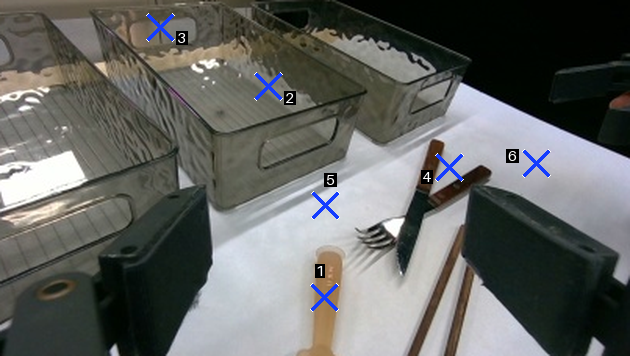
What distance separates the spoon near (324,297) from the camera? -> 21.3 centimetres
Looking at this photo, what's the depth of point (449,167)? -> 37.2 centimetres
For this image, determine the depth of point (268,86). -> 41.7 centimetres
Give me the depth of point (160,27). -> 40.0 centimetres
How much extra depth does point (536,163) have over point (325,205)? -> 11.5 centimetres
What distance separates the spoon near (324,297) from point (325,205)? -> 9.8 centimetres
